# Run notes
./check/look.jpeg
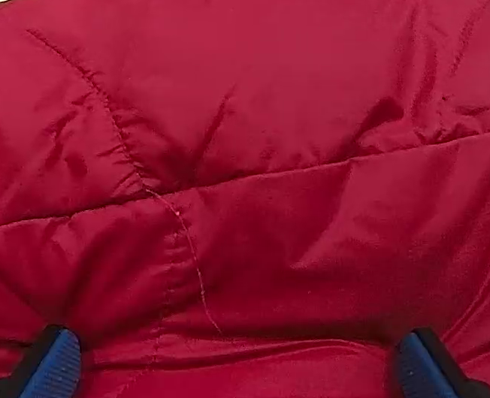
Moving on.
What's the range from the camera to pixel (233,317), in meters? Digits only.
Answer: 0.108
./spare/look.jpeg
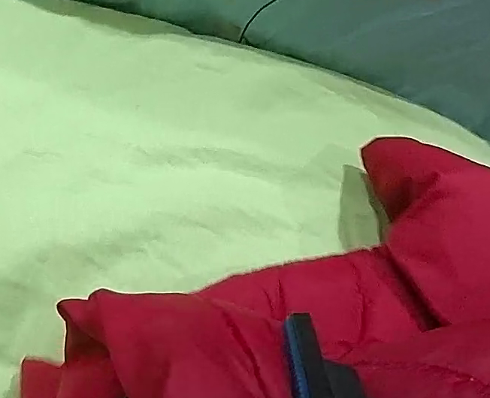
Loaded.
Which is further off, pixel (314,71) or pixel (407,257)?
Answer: pixel (314,71)
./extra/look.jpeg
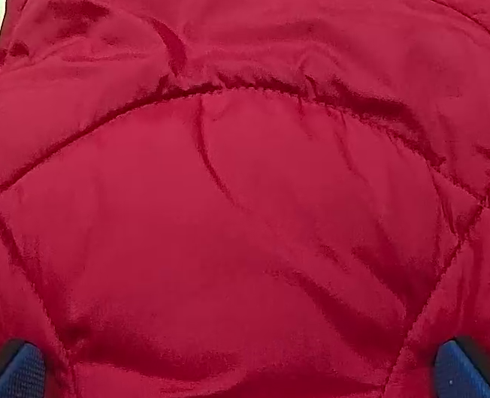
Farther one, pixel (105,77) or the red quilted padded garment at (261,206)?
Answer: pixel (105,77)
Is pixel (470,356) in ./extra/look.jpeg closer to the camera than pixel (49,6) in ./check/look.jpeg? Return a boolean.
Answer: true
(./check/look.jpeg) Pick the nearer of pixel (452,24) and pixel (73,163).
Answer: pixel (73,163)
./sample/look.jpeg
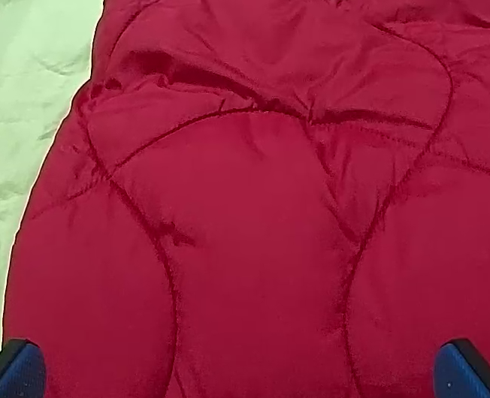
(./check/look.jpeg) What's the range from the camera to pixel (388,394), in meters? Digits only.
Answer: 0.102
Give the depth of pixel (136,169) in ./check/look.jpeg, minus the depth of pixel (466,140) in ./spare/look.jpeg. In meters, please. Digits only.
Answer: -0.197
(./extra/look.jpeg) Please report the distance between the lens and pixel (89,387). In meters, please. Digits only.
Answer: 0.099
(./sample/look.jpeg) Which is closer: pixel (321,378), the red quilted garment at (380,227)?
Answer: pixel (321,378)
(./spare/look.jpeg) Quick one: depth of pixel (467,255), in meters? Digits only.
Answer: 0.191
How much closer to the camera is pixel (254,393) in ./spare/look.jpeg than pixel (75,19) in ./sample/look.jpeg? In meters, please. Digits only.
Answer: 0.360
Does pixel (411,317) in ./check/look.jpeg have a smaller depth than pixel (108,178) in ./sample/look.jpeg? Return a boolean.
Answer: true
